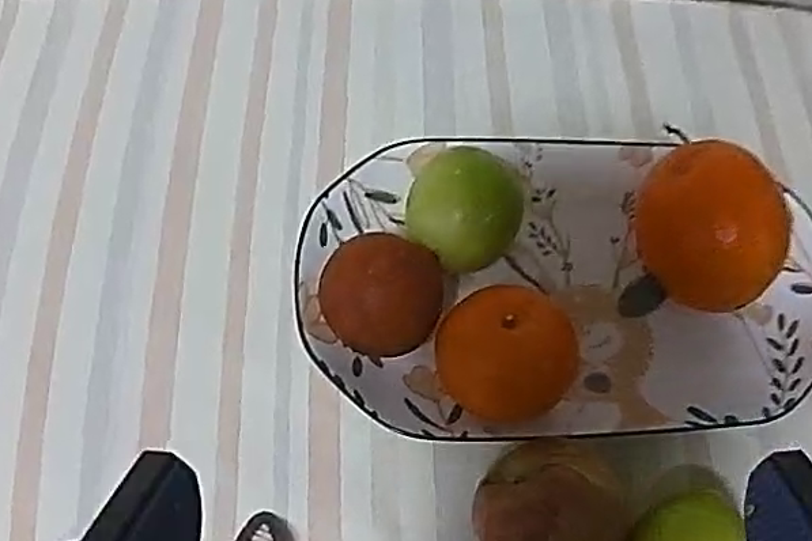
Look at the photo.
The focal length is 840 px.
> With y measured downward from the top of the image, whose center has the lower y number, the brown fruit @ <382, 292> or the green apple?
the green apple
> Scanning this image right to left, as in Arabic, would you reach the oval patterned plate @ <801, 356> before or after the centre?
before
> Would tapping the oval patterned plate @ <801, 356> from the right move it closer to the middle of the image?
yes
> Once the picture is rotated 180 degrees, which would have the larger top-origin y pixel value, the brown fruit @ <382, 292> or the green apple?
the green apple
